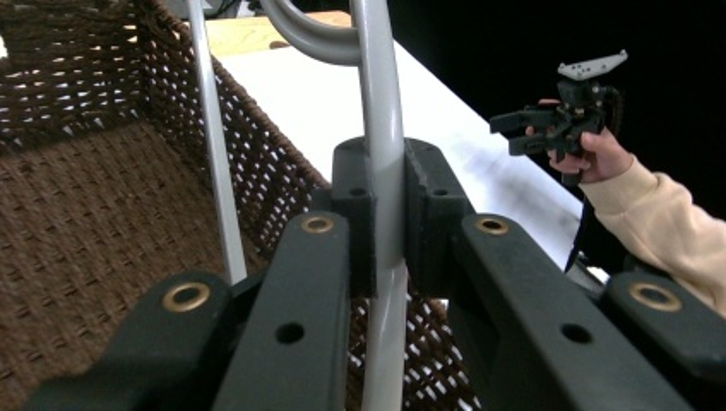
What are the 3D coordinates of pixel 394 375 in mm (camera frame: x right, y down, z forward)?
(9, 46, 101)

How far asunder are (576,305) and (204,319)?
0.058 m

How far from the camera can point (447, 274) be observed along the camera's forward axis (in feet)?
0.294

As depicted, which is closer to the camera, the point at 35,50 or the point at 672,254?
the point at 35,50

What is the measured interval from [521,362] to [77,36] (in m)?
0.342

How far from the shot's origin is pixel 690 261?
48.3cm

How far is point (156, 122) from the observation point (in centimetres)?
34.0

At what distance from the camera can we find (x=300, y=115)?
46.1 centimetres

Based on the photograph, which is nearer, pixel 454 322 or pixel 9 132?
pixel 454 322

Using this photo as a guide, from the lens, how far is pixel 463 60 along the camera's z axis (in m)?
1.246

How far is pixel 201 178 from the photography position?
33.0 centimetres

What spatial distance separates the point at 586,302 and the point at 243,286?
62 mm

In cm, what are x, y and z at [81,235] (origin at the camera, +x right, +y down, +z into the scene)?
(-20.0, 2.1, 26.1)

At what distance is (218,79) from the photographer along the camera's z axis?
0.256m

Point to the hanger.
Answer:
(382, 172)

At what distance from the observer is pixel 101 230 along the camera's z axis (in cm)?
26.9

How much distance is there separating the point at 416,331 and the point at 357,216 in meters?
0.170

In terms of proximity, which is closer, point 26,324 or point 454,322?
point 454,322
